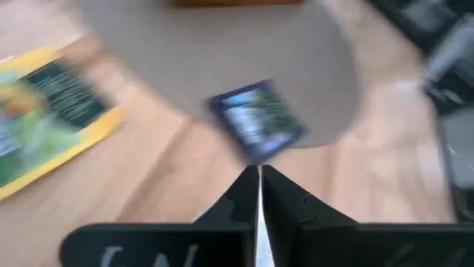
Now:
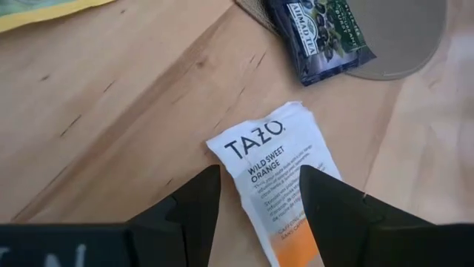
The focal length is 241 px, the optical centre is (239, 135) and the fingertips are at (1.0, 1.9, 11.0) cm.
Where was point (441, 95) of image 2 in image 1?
[375, 143]
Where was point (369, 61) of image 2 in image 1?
[306, 134]
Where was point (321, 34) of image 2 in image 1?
[261, 125]
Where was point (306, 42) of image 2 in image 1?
[250, 134]
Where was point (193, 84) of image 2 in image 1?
[166, 189]
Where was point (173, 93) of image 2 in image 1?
[151, 199]
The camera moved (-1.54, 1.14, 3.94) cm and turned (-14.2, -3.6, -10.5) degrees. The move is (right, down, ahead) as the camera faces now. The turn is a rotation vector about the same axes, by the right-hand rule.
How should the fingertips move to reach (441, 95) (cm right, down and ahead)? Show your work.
In image 1: (375, 143)
Lens distortion: small
With the camera's turn undone = (375, 143) rotated by (14.2, 3.6, 10.5) degrees = (399, 110)
Shift in x = 399 - 441 = -42 px
Pixels from centre = 399 - 239 = 160 px
Depth = (focal length * move right - pixels from centre * move ahead) / shift = (241 * (-1.54) - 160 * 3.94) / (-42) = (-371.14 - 630.4) / (-42) = -1001.54 / (-42) = 23.8 cm
Right of the camera ≈ 20.3 cm
Down from the camera ≈ -4.1 cm
Offset = (right, down, depth) - fingertips = (20.3, -4.1, 23.8) - (1.0, 1.9, 11.0) = (19.3, -6.0, 12.8) cm
Between the fingers? no
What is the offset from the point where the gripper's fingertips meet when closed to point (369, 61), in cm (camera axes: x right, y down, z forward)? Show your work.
In image 1: (306, 134)
Lens distortion: small
With the camera's turn undone = (306, 134) rotated by (14.2, 3.6, 10.5) degrees = (329, 87)
Shift in x = 329 - 369 = -40 px
Pixels from centre = 329 - 239 = 90 px
Depth = (focal length * move right - pixels from centre * move ahead) / shift = (241 * (-1.54) - 90 * 3.94) / (-40) = (-371.14 - 354.6) / (-40) = -725.74 / (-40) = 18.1 cm
Right of the camera ≈ 10.0 cm
Down from the camera ≈ -5.7 cm
Offset = (right, down, depth) - fingertips = (10.0, -5.7, 18.1) - (1.0, 1.9, 11.0) = (9.0, -7.6, 7.1) cm
Between the fingers? no
